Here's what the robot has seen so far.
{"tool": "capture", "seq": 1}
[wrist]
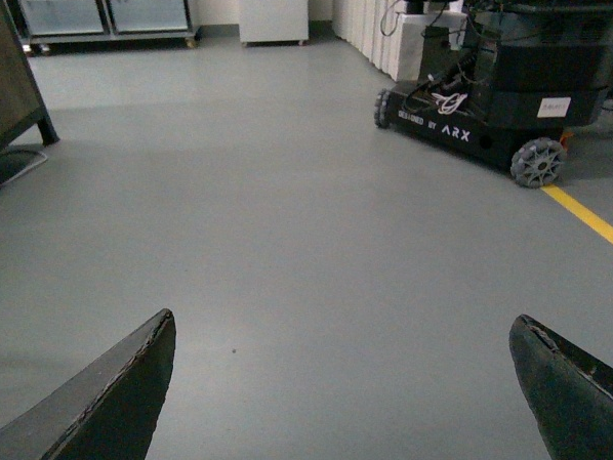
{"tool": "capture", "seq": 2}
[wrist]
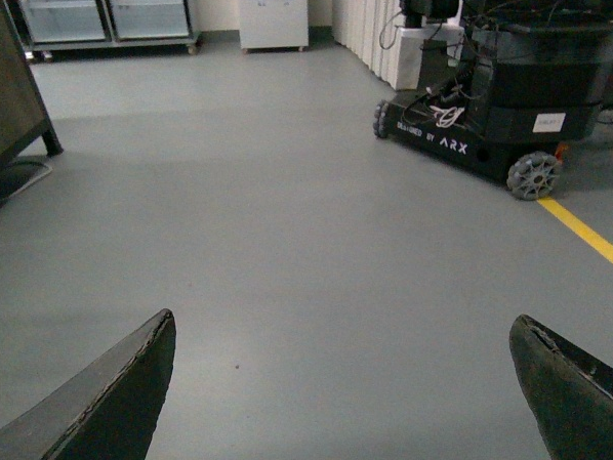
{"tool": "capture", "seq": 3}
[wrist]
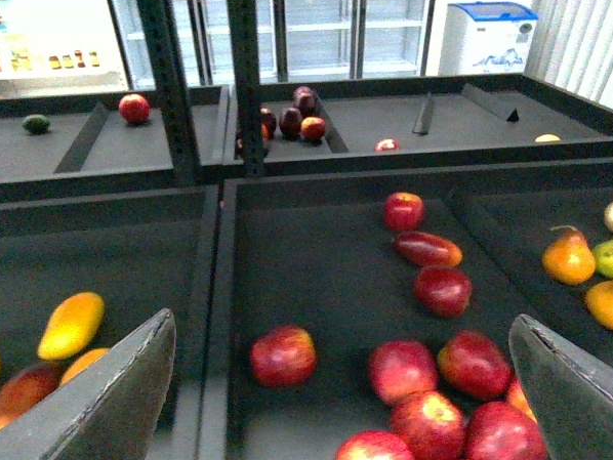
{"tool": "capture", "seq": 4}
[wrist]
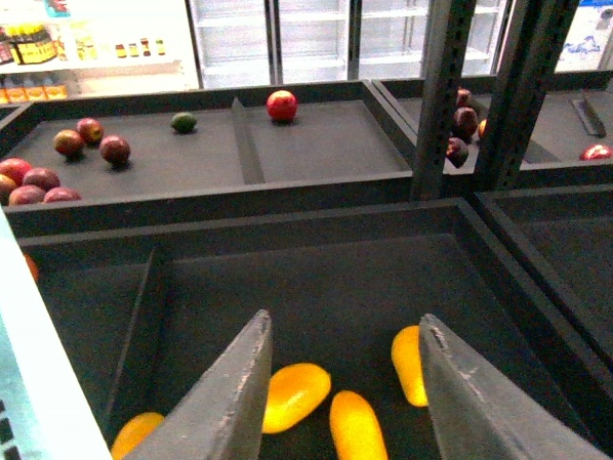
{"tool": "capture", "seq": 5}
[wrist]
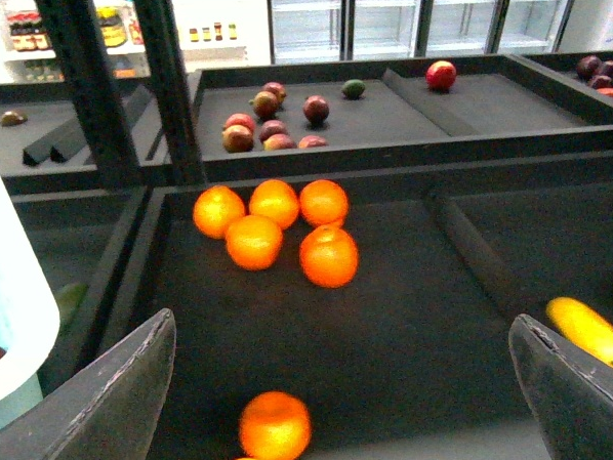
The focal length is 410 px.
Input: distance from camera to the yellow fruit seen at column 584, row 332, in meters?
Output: 0.512 m.
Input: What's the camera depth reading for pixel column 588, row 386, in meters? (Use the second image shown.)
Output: 0.074 m.
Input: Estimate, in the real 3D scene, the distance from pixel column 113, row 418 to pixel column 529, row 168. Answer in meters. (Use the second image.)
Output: 1.310 m.
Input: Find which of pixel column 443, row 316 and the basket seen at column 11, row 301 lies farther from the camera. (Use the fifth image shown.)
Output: Pixel column 443, row 316.
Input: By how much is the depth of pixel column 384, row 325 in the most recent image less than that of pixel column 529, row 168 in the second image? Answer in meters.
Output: 0.566 m.
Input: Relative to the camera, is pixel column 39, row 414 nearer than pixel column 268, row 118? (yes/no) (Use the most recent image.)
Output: Yes.
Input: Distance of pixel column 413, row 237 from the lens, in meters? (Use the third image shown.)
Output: 0.775 m.
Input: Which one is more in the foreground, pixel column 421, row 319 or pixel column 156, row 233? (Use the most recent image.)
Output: Pixel column 421, row 319.
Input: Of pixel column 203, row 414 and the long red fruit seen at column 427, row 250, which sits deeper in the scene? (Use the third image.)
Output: The long red fruit seen at column 427, row 250.
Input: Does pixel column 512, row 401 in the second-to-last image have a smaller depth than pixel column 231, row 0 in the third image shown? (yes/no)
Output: Yes.
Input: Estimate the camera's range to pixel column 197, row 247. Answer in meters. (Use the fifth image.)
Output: 0.760 m.
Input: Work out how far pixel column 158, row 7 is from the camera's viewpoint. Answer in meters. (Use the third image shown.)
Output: 0.719 m.
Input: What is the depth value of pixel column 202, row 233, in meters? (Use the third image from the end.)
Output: 0.743 m.
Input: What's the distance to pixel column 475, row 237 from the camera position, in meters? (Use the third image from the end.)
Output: 0.847 m.
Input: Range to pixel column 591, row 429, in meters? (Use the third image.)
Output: 0.074 m.
